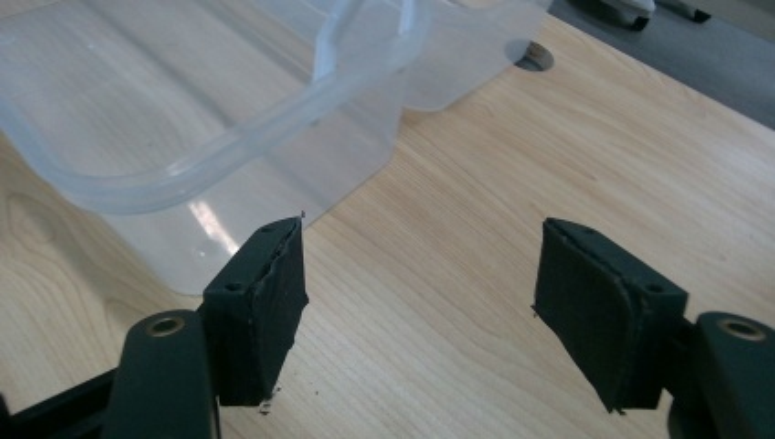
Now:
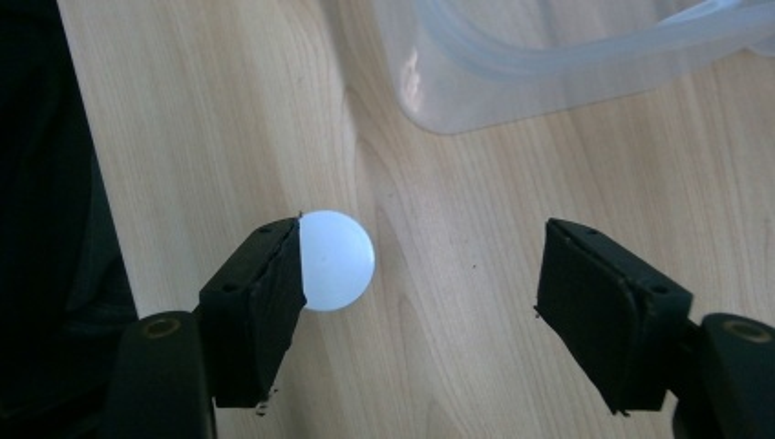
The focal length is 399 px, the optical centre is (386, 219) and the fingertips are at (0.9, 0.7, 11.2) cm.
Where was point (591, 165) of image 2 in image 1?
[373, 241]
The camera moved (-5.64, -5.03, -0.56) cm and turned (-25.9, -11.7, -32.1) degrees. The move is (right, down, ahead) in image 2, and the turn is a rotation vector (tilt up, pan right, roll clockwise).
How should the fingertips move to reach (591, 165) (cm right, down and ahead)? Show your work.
In image 1: (373, 241)
Lens distortion: small
Without the rotation = (373, 241) rotated by (25.9, 11.7, 32.1) degrees = (497, 73)
Disparity in x = 497 − 591 = -94 px
Pixels from centre = 497 − 386 = 111 px
Depth = (focal length × move right − pixels from centre × move ahead) / disparity = (399 × (-5.64) − 111 × (-0.56)) / (-94) = (-2250.36 − (-62.16)) / (-94) = -2188.2 / (-94) = 23.3 cm
Right of the camera = (x − centre x) × depth / focal length = (591 − 386) × 23.3 / 399 = 12.0 cm
Down from the camera = (y − centre y) × depth / focal length = (165 − 219) × 23.3 / 399 = -3.2 cm
From the fingertips = (right, down, depth) − fingertips = (12.0, -3.2, 23.3) − (0.9, 0.7, 11.2) = (11.1, -3.9, 12.1) cm
If I closed now, would that point be between the fingertips? no
